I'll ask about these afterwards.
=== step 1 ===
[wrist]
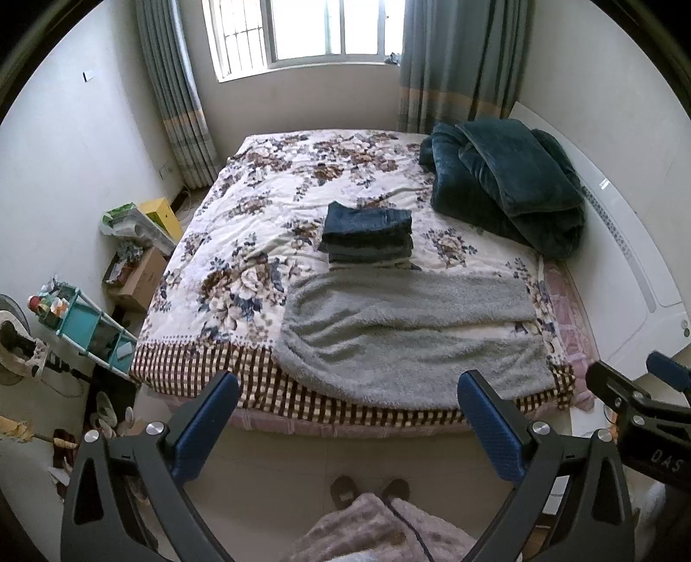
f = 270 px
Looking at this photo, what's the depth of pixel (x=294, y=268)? about 0.971m
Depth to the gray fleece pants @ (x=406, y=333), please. about 0.789m
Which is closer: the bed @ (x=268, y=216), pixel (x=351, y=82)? the bed @ (x=268, y=216)
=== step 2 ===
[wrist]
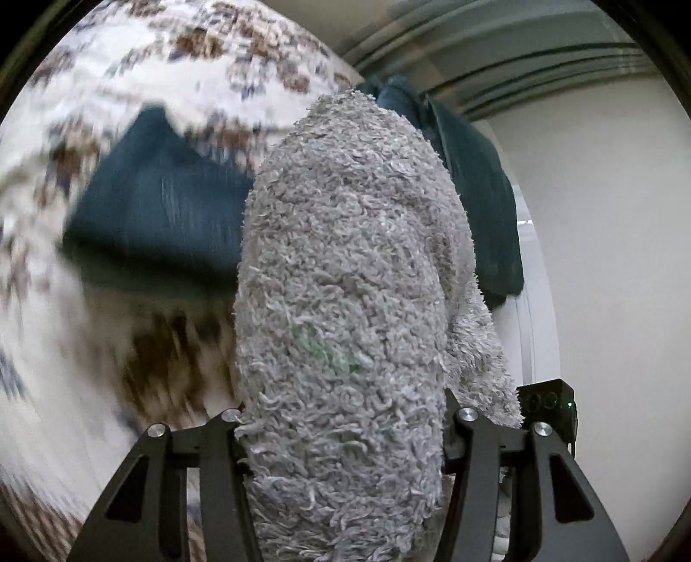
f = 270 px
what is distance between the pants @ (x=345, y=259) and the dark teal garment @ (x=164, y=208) about 0.285m
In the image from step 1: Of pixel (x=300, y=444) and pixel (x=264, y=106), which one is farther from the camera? pixel (x=264, y=106)
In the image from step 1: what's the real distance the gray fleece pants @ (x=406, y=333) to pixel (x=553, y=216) about 0.866m
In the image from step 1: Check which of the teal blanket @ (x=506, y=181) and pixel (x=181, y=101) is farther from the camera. pixel (x=181, y=101)
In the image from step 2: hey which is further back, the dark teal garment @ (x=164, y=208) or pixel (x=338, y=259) the dark teal garment @ (x=164, y=208)
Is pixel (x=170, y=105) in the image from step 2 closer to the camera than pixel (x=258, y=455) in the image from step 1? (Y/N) Y
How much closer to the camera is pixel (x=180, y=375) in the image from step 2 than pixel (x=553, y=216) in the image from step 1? 0.526m
